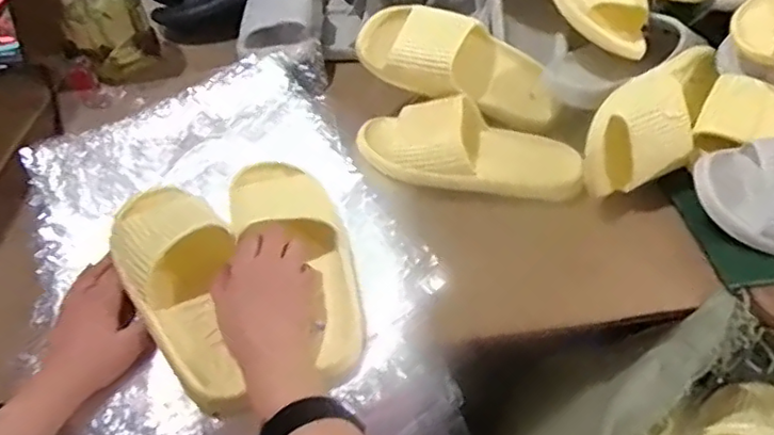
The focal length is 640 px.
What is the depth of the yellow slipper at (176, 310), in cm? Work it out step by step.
Edges: (139, 193), (245, 406)
Actual size parallel to the image plane ≈ 21.8 cm
Apparent size = √((245 − 139)² + (406 − 193)²) = 238 px
Distance = focal length × actual size ÷ apparent size = 640 × 21.8 ÷ 238 = 58.6 cm
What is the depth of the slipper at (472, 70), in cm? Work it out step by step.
Edges: (357, 35), (558, 106)
Actual size parallel to the image plane ≈ 25.2 cm
Apparent size = √((558 − 357)² + (106 − 35)²) = 213 px
Distance = focal length × actual size ÷ apparent size = 640 × 25.2 ÷ 213 = 75.7 cm
